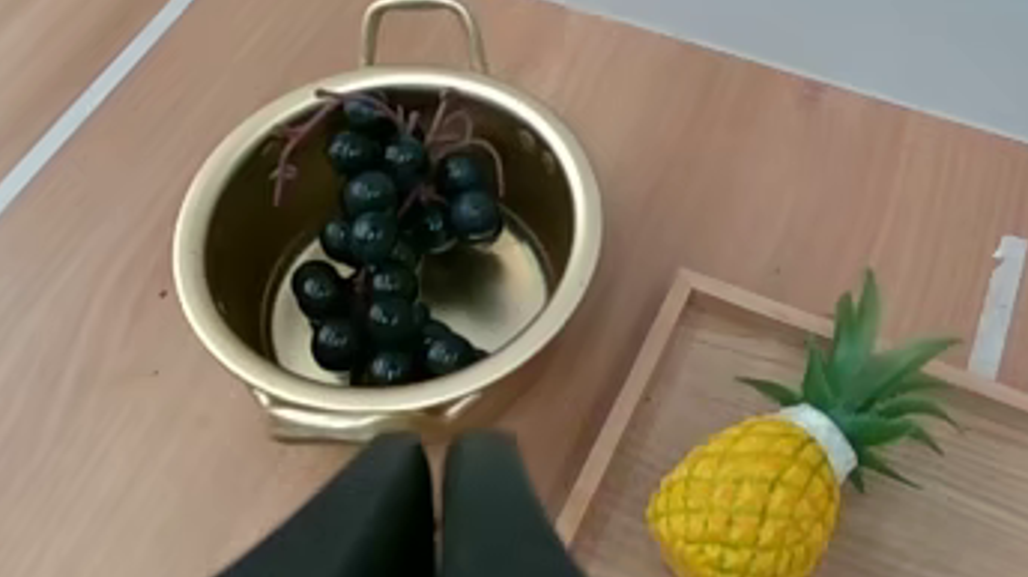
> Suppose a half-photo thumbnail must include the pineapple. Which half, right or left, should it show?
Right
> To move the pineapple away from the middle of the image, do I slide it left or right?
Right
